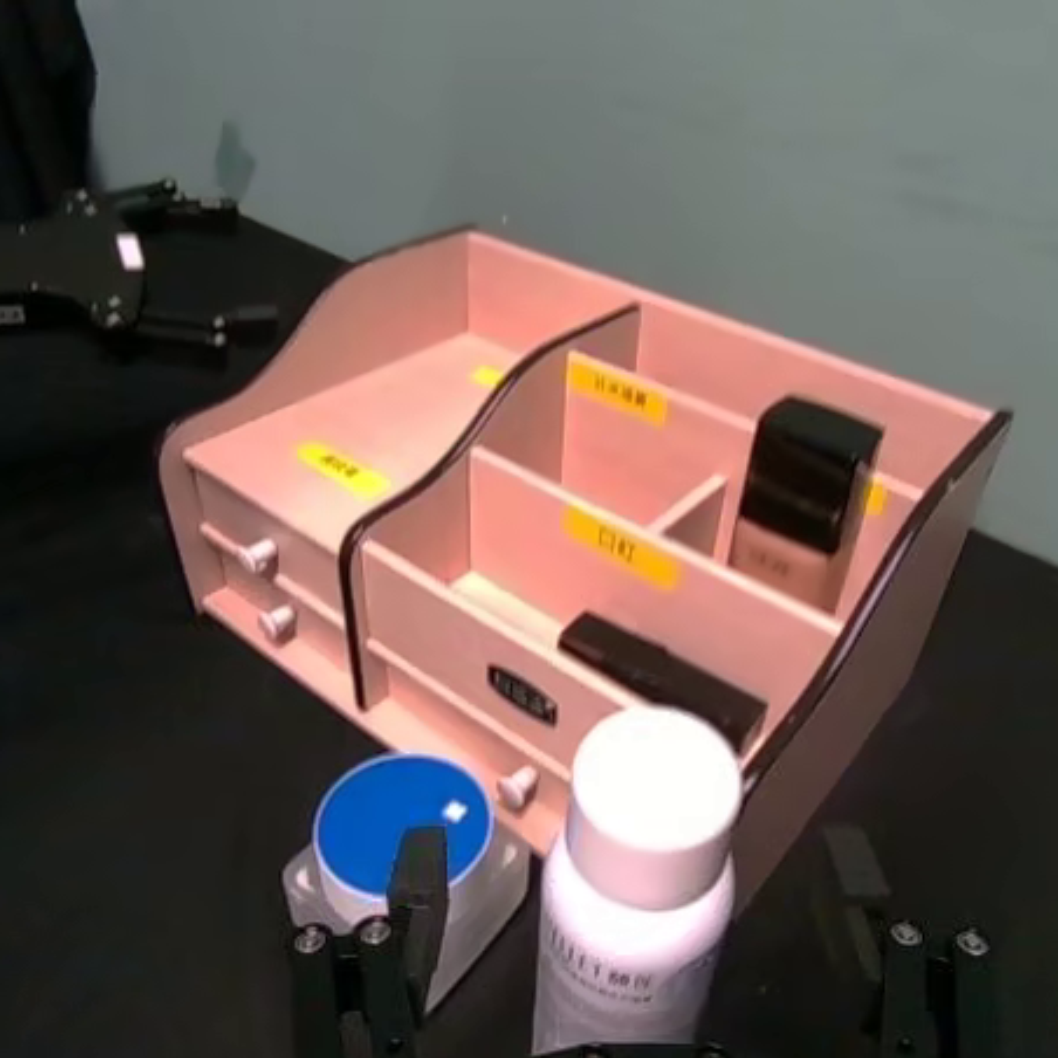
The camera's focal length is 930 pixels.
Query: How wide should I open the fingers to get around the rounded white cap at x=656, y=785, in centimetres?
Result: 3.2 centimetres
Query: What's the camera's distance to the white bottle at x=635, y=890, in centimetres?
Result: 18.4 centimetres
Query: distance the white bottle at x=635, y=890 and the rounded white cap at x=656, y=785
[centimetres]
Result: 2.2 centimetres
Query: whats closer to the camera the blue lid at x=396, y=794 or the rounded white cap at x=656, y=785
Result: the rounded white cap
